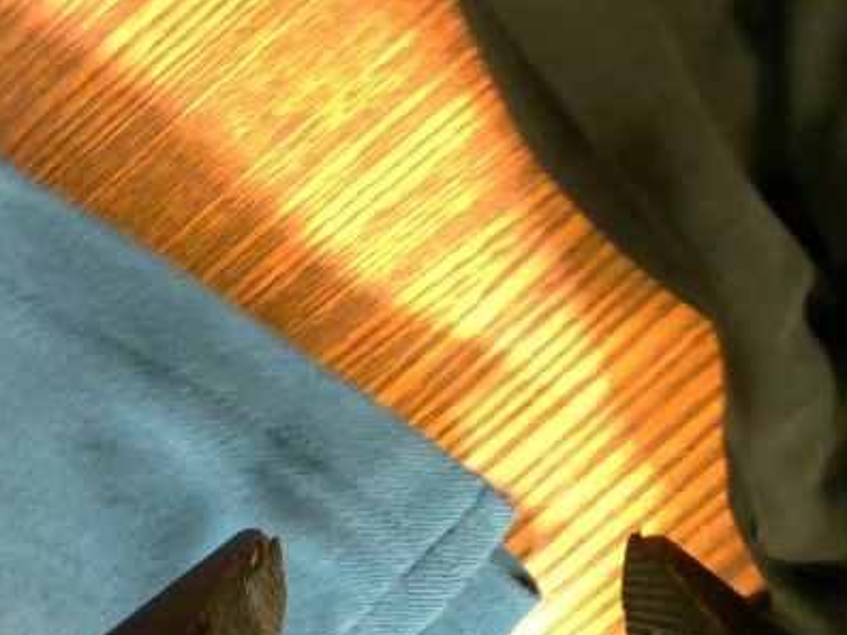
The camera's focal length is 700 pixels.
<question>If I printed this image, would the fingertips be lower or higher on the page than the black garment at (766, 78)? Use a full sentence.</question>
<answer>In the image, the fingertips appear lower than the black garment at (766, 78).</answer>
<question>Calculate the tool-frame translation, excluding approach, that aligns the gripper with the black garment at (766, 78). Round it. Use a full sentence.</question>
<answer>The sideways and vertical offset from the gripper's axis to the black garment at (766, 78) is 6 centimetres to the right and 6 centimetres up.</answer>
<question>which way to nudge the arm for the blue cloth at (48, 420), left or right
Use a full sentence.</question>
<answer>The lateral correction needed for the blue cloth is to the left.</answer>
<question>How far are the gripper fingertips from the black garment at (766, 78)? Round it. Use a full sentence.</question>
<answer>The distance from the fingertips to the black garment is 12 centimetres.</answer>
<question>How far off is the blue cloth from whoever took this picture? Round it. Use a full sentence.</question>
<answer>The blue cloth has a depth from the camera of 15 centimetres.</answer>
